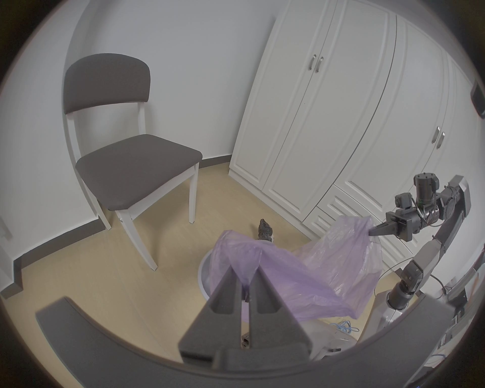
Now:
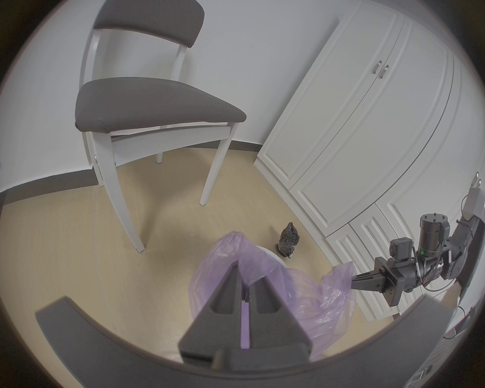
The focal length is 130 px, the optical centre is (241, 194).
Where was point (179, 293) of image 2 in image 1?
[190, 291]
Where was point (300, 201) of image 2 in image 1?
[273, 197]
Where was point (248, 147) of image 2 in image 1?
[220, 160]
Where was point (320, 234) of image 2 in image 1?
[297, 220]
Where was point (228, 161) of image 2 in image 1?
[205, 179]
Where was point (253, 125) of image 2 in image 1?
[220, 139]
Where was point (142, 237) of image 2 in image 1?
[153, 259]
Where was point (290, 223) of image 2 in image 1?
[262, 220]
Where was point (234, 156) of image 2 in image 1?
[210, 172]
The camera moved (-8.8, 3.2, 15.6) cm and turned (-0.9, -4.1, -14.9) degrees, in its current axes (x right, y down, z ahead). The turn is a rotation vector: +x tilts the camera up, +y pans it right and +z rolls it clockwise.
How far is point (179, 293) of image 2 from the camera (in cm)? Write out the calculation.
Same point in image 1: (190, 291)
Lens distortion: too large to triangulate
Estimated depth ≈ 32.7 cm
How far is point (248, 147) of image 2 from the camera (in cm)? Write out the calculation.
Same point in image 1: (220, 160)
Lens distortion: small
Corrected for the turn = (220, 160) rotated by (0.9, 4.1, 14.9) degrees = (239, 155)
Disparity in x = 239 − 248 = -9 px, too small to triangulate
Estimated depth ≈ 122.9 cm
